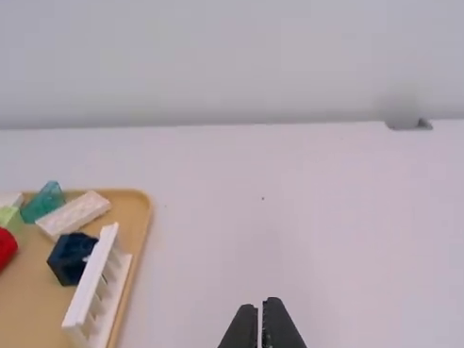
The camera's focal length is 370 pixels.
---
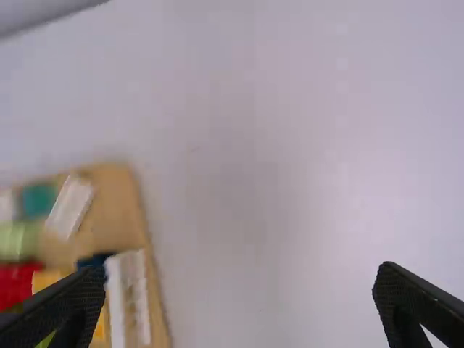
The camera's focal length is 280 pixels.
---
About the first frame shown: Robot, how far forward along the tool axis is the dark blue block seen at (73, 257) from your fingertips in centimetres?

17

